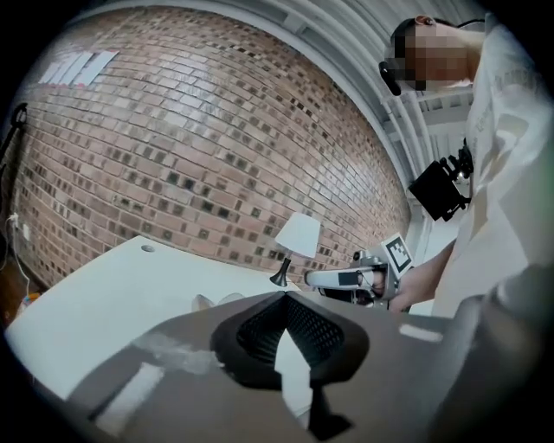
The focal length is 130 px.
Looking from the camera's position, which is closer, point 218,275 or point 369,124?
point 218,275

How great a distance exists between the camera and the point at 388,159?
1221mm

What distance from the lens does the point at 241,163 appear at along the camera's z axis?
0.56m

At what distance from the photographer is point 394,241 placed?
0.600 ft

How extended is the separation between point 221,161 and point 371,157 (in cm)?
130.8

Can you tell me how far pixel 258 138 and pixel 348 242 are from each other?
3.318ft

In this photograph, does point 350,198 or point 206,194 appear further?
point 350,198

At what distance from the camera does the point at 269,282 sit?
1.980 ft

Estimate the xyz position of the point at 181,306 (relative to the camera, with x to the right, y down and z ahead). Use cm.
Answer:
(-23.5, 20.0, 23.7)

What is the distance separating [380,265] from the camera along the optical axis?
0.572 ft

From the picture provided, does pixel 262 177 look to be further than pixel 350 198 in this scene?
No

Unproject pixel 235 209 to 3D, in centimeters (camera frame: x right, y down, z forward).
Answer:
(-20.8, -6.3, 58.9)

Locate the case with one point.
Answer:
[202, 303]

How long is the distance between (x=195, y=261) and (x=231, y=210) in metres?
0.27

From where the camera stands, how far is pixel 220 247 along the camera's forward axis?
1.915 feet

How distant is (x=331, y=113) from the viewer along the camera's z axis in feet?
2.45

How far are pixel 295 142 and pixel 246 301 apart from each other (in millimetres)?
784

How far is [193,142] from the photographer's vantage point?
0.46 meters
